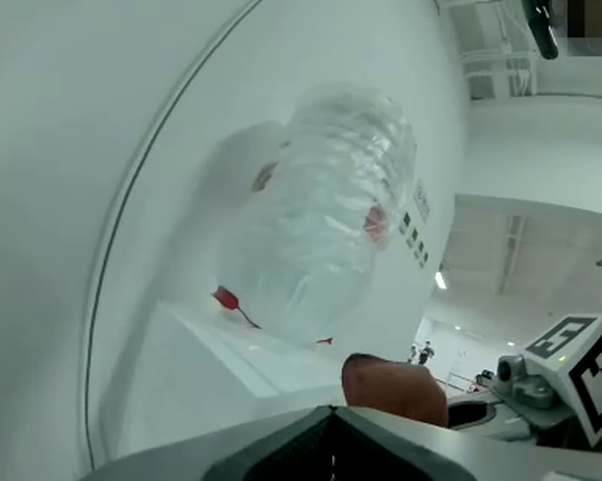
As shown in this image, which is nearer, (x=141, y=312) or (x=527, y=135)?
(x=141, y=312)

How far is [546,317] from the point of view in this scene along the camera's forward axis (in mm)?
3698

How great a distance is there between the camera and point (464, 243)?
394.3 cm

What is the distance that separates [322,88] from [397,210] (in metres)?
0.258

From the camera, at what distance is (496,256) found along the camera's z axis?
372.0cm

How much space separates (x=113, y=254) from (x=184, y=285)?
0.428 feet

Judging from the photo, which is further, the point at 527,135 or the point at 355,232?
the point at 527,135

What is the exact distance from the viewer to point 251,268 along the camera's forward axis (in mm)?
310

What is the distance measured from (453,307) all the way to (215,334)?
675.5cm

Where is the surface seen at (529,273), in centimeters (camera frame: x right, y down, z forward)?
(458.9, 42.8, 352.0)

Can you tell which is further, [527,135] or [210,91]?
[527,135]

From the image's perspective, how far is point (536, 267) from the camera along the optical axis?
326.3cm

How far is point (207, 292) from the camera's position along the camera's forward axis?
44.2 centimetres

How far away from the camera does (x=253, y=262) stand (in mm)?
311

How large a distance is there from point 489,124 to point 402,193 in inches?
85.52

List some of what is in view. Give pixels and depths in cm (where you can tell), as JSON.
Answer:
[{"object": "cloth", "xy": [394, 387]}, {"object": "bottle", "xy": [328, 235], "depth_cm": 31.5}]

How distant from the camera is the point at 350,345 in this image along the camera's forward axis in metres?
0.814

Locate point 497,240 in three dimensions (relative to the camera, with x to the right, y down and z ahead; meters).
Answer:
(3.374, -0.159, 3.347)
